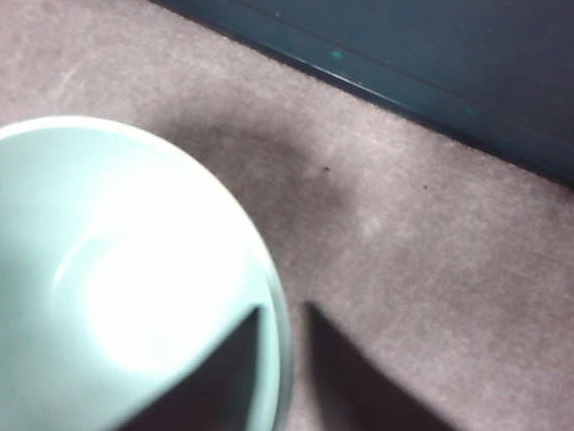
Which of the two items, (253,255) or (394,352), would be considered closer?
(253,255)

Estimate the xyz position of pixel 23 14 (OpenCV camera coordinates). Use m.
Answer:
(-0.109, -0.083, 0.185)

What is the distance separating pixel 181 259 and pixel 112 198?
31 mm

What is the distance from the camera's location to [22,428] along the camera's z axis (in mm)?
142

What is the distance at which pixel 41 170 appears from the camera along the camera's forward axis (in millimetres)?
135

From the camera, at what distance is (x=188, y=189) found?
140 mm

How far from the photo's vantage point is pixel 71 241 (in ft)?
0.528

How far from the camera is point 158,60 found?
0.573 ft

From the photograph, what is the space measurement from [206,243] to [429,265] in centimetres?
7.6

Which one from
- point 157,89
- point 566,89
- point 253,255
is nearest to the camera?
point 253,255

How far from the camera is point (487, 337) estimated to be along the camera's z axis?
150 millimetres

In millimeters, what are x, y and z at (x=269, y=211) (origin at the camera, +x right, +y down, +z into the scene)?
(-6, -1, 164)

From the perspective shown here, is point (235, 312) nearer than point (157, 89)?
Yes

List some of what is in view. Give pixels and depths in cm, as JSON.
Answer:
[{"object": "bowl", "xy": [74, 272], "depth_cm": 16.3}]

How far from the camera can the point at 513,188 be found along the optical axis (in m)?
0.152

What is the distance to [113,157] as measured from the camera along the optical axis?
0.132 metres

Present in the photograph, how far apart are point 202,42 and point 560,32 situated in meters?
0.124

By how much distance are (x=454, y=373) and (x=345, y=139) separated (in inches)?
3.42
